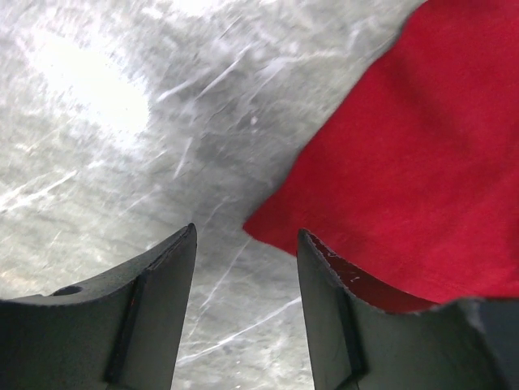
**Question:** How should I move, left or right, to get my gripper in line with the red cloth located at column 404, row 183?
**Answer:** right

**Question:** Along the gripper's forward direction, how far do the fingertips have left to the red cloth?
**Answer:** around 2.4 cm

